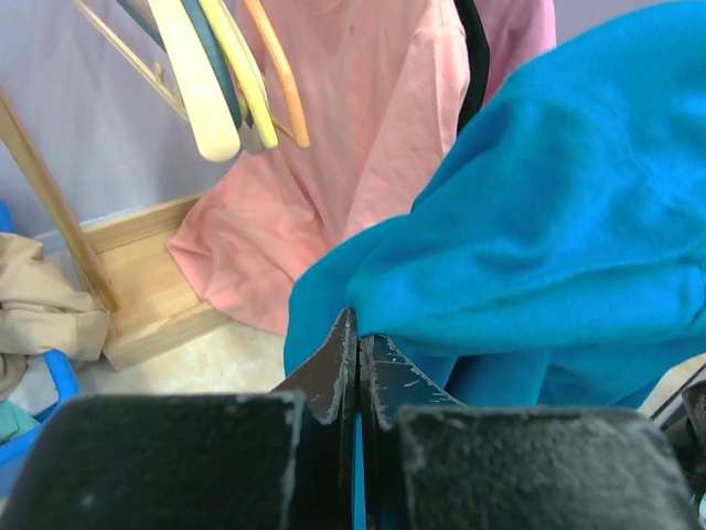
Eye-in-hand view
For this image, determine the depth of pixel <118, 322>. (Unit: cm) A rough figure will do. 61 cm
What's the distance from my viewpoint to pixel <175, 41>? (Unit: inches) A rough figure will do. 10 in
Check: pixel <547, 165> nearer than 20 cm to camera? yes
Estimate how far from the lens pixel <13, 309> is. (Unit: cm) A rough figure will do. 46 cm
